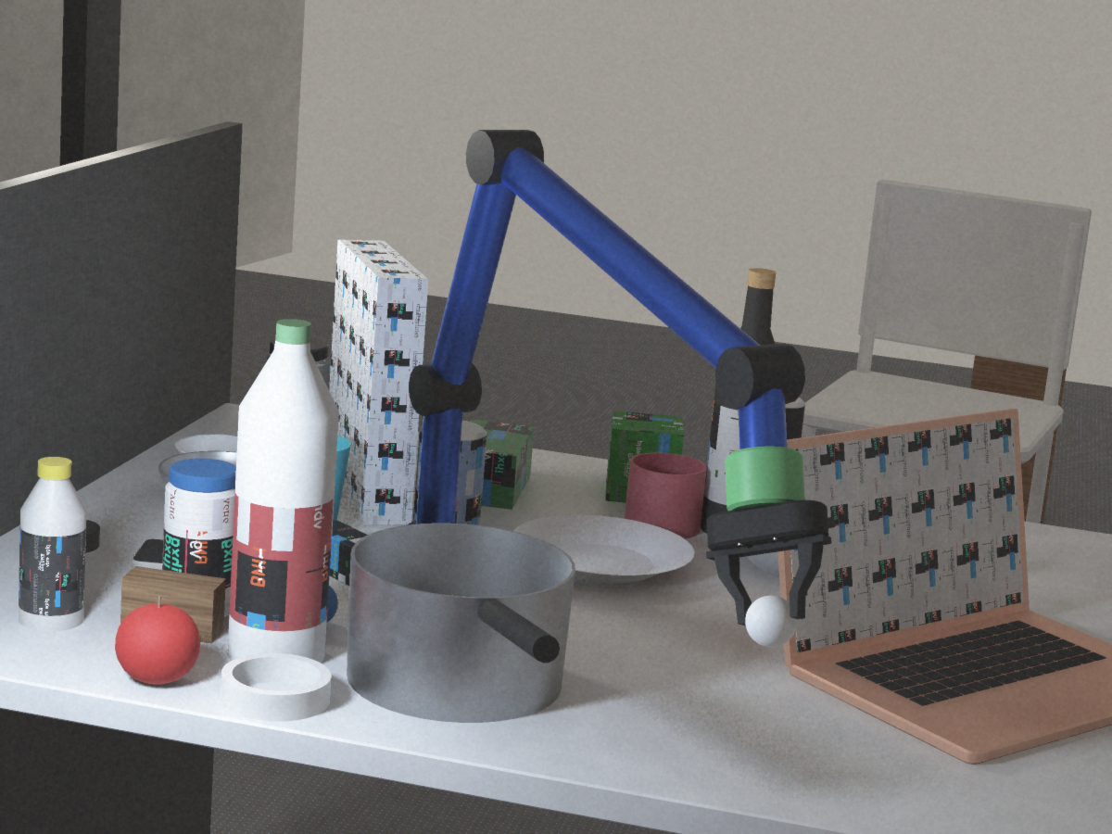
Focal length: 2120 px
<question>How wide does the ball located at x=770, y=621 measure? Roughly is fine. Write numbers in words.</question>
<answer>four centimetres</answer>
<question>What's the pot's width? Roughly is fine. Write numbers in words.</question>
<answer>nineteen centimetres</answer>
